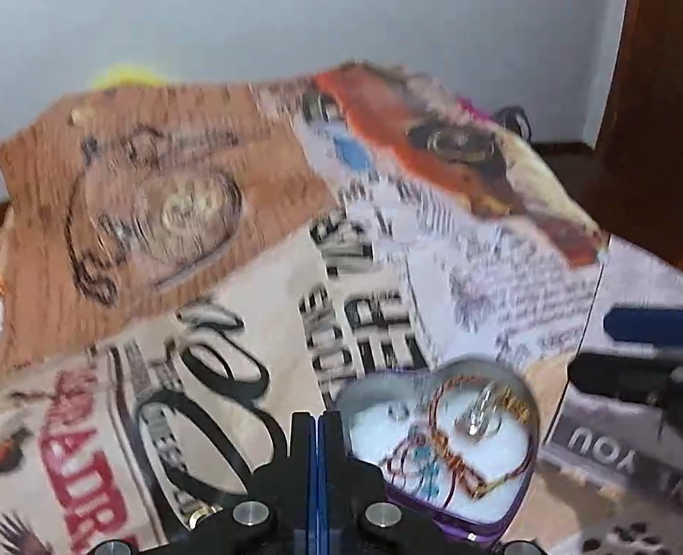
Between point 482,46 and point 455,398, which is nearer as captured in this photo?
point 455,398

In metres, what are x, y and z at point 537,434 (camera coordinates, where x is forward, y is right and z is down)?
(0.183, 0.092, 0.071)

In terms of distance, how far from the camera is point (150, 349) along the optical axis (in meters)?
0.332

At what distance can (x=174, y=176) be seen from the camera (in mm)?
502

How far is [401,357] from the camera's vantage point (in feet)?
0.866

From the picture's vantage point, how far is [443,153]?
64.5 centimetres

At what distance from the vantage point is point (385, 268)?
0.304m

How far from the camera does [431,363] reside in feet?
0.863

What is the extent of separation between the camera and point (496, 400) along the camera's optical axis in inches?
8.22

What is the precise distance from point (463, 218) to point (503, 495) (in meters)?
0.326

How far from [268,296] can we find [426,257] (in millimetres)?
118

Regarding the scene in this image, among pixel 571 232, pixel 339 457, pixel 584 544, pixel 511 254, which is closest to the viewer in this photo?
pixel 339 457

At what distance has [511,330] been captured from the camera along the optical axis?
278 millimetres

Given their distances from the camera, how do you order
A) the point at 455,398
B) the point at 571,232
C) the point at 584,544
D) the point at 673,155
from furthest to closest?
the point at 673,155
the point at 571,232
the point at 455,398
the point at 584,544

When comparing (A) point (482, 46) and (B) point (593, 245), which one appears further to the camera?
(A) point (482, 46)

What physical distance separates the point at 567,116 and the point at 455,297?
206.4 cm

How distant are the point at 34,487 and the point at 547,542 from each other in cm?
25.9

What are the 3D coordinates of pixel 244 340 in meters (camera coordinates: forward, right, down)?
(0.288, -0.064, 0.041)

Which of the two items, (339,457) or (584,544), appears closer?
(339,457)

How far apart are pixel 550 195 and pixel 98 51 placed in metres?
1.214

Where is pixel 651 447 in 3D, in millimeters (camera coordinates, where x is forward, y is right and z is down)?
(195, 180, 92)

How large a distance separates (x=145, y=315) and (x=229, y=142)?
0.250 meters

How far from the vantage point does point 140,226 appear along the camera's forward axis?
1.505 ft
